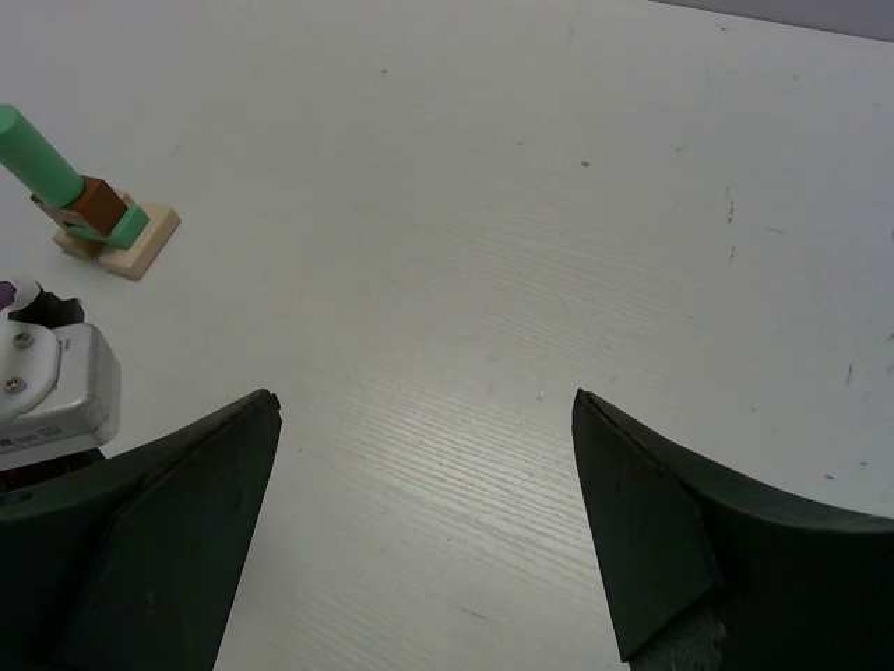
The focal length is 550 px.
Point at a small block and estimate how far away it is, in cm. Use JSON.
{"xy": [132, 262], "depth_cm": 39.9}
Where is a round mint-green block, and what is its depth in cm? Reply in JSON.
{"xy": [30, 157], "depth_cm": 33.5}
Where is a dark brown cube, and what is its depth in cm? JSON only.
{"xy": [98, 208], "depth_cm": 38.0}
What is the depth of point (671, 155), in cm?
42.0
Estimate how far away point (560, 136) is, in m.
0.438
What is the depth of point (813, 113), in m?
0.427
